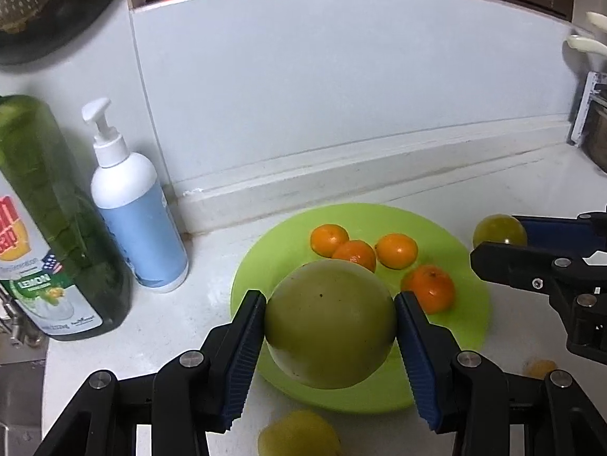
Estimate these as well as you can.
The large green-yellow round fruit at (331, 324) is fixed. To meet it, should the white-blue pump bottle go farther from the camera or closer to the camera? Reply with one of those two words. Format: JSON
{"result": "closer"}
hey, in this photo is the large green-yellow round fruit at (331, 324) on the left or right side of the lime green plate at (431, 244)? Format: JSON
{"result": "left"}
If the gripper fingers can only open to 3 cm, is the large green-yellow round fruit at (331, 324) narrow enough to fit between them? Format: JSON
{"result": false}
